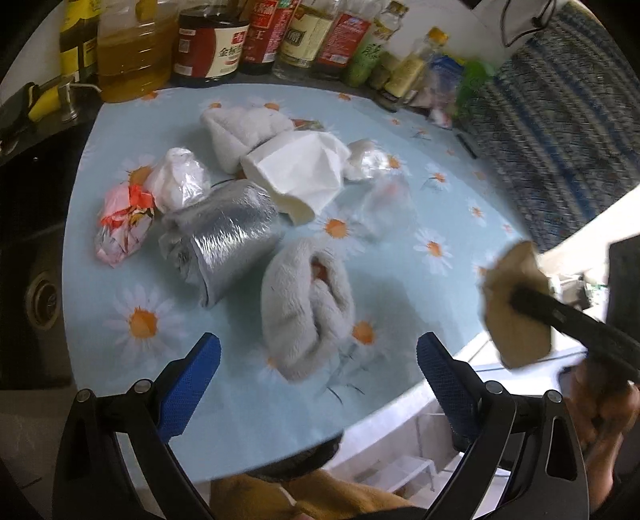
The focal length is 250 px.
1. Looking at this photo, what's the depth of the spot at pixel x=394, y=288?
235 mm
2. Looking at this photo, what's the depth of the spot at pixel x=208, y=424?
133 mm
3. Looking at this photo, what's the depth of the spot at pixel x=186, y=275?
131 mm
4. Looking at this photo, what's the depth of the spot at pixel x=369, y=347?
201 mm
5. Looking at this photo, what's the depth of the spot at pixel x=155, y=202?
153 mm
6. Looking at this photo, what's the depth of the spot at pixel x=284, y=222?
214 mm
